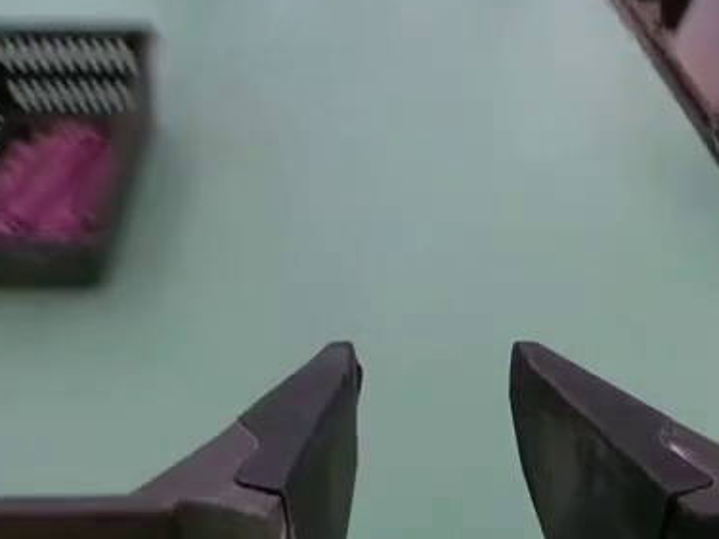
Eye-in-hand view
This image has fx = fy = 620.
The point at column 352, row 469 appears at a camera distance of 9.8 centimeters.
The estimated depth of the point at column 469, row 532 from the camera is 23.5 centimeters.
The camera is separated from the point at column 320, row 232 by 32.5 centimeters.
The point at column 477, row 171 lies at a distance from the point at column 320, row 232 of about 10.2 centimeters.
